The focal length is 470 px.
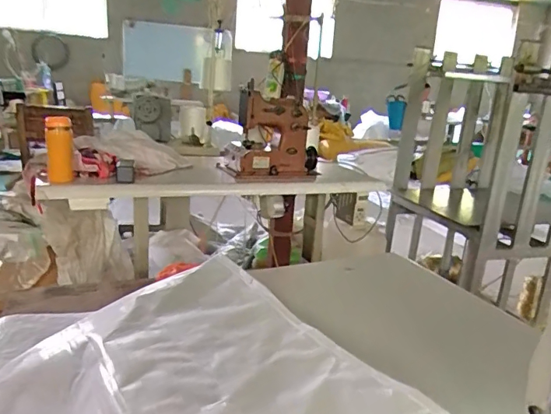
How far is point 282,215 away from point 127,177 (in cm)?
66.4

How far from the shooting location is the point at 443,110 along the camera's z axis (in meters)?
1.992

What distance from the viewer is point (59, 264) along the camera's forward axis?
1723mm

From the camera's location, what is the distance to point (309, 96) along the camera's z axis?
2.070 meters

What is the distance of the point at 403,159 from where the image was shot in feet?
6.810

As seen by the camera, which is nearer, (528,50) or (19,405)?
(19,405)

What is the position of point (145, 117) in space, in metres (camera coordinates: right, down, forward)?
(-0.546, -0.373, 1.951)

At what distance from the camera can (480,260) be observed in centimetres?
162.4

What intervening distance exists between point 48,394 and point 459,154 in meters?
1.956

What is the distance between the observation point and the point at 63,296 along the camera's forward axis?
1.187m

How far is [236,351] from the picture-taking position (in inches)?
20.91

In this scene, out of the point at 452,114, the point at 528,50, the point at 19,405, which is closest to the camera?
the point at 19,405

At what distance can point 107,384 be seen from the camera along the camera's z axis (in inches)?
19.22

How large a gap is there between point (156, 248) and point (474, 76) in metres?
1.520

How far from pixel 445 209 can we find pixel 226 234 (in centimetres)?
114.6

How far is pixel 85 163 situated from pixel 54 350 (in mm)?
759

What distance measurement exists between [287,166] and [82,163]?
0.657 meters

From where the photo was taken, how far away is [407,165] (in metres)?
2.078

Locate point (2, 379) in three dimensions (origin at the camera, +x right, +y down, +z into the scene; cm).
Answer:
(-37.2, 23.5, 63.6)

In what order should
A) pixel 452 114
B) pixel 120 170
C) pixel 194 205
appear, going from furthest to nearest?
1. pixel 194 205
2. pixel 452 114
3. pixel 120 170

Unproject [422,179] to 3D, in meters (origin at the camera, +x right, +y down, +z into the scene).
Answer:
(0.665, -0.125, 2.109)

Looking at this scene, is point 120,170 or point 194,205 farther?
point 194,205

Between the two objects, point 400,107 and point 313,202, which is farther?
point 400,107
